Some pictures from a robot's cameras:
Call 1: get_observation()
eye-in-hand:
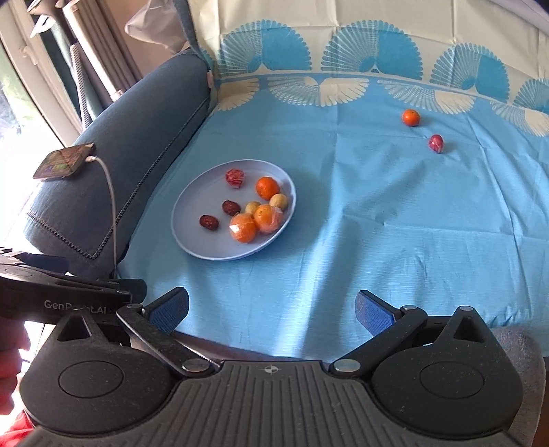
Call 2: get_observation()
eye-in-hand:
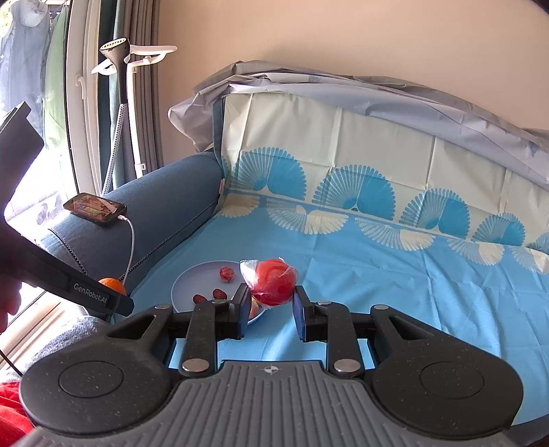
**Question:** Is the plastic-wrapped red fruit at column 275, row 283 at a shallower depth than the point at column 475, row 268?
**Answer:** yes

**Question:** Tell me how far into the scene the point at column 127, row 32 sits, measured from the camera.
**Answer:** approximately 27.8 inches

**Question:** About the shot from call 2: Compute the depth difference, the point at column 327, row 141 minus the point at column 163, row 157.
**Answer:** approximately -16.9 inches

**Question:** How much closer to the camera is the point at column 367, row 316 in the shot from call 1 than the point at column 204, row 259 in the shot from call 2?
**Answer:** 19.3 inches

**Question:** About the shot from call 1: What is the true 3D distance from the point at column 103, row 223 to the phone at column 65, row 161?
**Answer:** approximately 5.7 inches

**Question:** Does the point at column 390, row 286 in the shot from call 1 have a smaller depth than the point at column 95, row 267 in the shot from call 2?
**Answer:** yes

